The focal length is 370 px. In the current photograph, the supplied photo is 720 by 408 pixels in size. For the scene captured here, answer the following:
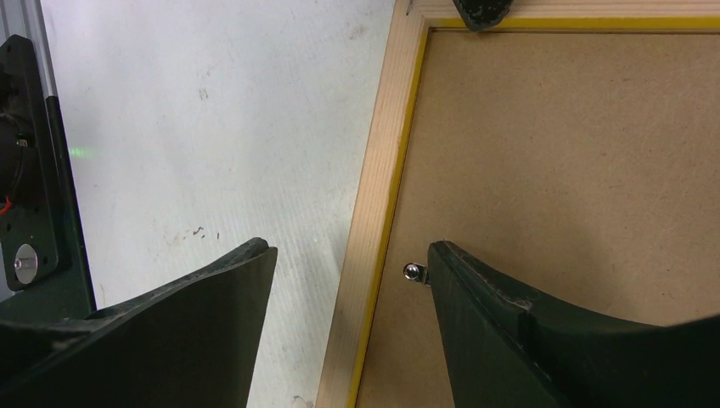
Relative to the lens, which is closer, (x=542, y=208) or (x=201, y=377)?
(x=201, y=377)

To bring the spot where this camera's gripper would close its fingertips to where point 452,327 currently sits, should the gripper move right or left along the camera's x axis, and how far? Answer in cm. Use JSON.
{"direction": "right", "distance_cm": 3.4}

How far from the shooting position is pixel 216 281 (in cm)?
9.8

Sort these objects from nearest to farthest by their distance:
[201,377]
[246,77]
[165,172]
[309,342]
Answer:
[201,377], [309,342], [246,77], [165,172]

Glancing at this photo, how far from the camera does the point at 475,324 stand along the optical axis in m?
0.10

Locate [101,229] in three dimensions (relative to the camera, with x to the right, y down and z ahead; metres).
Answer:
(-0.182, 0.018, 0.259)

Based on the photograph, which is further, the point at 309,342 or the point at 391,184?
the point at 309,342

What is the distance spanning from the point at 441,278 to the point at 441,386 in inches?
2.04

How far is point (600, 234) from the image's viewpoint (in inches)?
5.14

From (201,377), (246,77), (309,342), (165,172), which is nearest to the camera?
(201,377)

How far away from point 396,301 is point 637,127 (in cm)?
11.1

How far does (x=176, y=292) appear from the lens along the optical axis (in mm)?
89

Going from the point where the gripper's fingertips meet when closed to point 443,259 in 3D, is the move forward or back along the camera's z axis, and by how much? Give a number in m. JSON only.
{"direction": "back", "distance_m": 0.021}

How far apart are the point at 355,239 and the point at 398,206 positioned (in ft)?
0.08

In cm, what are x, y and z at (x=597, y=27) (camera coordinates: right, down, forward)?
(8.6, -6.3, 13.0)

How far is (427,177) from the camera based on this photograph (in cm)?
15.7

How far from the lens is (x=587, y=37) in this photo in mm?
134

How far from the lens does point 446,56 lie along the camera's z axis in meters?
0.15

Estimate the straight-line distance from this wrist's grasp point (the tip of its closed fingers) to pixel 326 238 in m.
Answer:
0.04

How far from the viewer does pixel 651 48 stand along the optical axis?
0.13 m

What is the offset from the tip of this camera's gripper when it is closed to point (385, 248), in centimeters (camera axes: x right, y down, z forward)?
(1.6, 0.1, 1.2)

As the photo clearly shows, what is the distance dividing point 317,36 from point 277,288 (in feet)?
0.44

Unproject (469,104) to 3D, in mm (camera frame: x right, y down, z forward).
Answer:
(46, -40, 151)

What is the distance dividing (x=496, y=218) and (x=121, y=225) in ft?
0.79

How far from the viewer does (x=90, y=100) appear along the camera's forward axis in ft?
0.89

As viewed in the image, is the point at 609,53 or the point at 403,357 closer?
the point at 609,53

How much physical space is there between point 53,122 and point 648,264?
384 mm
